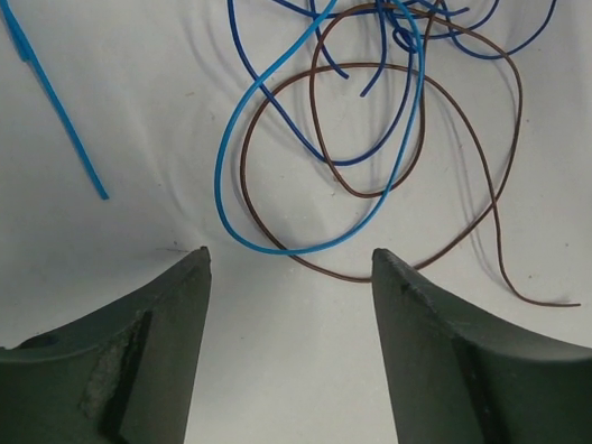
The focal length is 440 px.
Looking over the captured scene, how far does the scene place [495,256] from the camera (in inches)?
9.23

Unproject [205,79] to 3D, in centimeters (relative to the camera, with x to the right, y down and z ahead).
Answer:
(-3.2, -5.0, 15.2)

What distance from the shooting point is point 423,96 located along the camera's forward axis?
0.646 feet

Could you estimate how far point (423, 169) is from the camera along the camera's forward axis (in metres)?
0.20

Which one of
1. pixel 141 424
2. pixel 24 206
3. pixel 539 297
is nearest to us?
pixel 141 424

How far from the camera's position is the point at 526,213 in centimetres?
24.2

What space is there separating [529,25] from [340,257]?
163 mm

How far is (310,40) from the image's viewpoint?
0.17 meters

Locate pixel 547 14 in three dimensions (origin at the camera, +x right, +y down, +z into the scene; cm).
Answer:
(13.6, -11.3, 23.2)

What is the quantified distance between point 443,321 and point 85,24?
0.13 metres

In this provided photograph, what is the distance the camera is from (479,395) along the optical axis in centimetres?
6.6

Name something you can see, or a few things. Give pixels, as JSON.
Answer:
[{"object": "separate light blue cable", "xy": [44, 83]}]

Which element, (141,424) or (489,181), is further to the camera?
(489,181)

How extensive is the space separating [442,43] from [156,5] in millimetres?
129

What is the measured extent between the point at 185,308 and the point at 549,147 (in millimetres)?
226

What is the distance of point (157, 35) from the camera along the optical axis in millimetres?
143

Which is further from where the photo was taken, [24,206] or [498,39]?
[498,39]

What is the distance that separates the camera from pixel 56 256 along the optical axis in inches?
5.40
